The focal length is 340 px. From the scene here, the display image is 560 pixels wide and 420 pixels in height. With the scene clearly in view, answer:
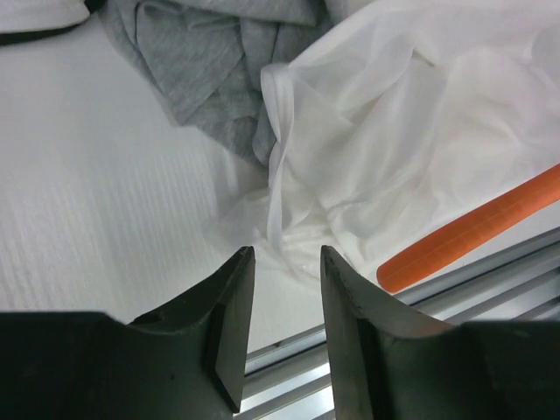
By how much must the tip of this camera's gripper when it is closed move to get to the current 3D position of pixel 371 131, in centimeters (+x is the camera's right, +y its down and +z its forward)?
(4.3, -5.9, 2.4)

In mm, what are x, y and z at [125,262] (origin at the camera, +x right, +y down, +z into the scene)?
(-92, 30, 196)

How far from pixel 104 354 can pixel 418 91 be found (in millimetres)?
193

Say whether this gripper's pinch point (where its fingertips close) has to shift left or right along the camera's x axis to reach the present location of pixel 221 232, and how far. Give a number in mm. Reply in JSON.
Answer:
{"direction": "left", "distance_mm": 40}

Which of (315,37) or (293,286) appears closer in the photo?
(315,37)

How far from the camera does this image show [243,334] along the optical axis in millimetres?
118

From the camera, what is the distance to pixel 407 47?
18.5 cm

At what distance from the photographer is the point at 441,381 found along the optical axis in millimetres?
40

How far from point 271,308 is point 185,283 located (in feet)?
0.20

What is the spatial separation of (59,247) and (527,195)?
22.5 centimetres

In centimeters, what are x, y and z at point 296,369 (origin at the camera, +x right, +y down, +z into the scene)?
(0.8, 11.3, 24.2)

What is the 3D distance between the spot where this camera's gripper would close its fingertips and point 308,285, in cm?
9.7

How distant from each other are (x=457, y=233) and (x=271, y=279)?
122mm

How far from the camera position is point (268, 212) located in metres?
0.18

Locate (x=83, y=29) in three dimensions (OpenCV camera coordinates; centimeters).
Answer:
(-10.5, -9.5, 17.6)

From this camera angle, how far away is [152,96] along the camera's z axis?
0.19m

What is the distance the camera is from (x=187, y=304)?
0.08m

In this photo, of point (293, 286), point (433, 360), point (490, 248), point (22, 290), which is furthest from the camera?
point (490, 248)

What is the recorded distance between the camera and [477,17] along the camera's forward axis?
7.47 inches

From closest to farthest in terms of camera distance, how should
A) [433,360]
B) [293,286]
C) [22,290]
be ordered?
[433,360], [22,290], [293,286]

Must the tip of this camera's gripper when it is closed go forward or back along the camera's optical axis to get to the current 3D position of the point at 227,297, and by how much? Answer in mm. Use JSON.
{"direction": "back", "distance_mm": 60}

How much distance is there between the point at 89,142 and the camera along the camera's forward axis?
0.601ft

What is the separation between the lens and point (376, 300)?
0.09 meters

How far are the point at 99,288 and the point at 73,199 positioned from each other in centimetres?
5.2

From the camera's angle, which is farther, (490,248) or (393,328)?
(490,248)

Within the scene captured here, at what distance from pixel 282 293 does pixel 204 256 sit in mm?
59

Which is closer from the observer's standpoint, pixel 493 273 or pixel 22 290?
pixel 22 290
